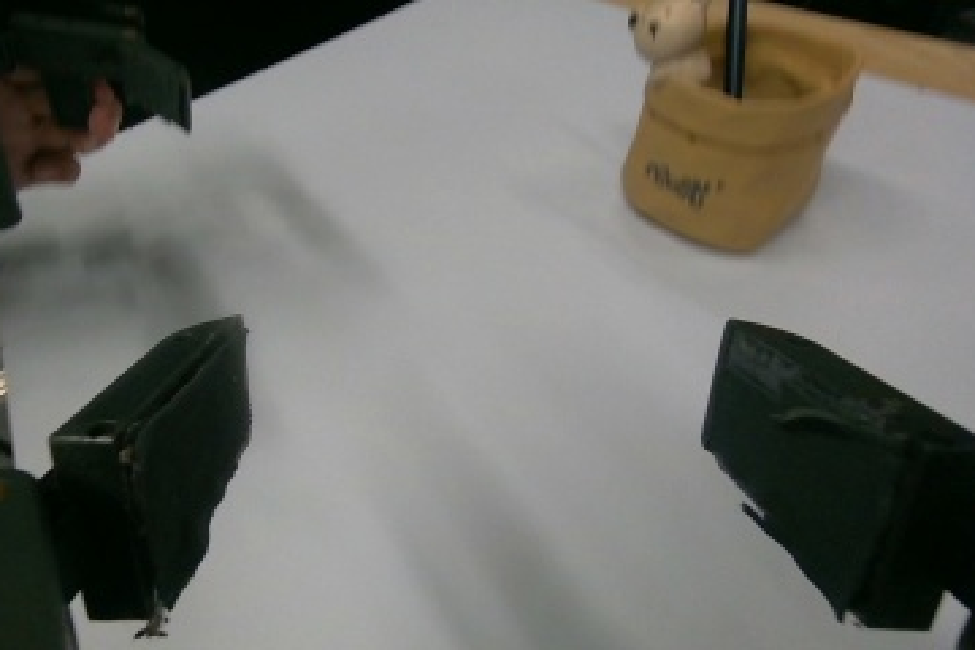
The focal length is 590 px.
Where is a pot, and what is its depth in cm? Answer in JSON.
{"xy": [735, 134], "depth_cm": 22.9}
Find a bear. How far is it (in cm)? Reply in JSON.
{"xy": [673, 33], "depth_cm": 22.9}
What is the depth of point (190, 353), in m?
0.079
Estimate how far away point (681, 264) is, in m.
0.275
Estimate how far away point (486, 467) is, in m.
0.225
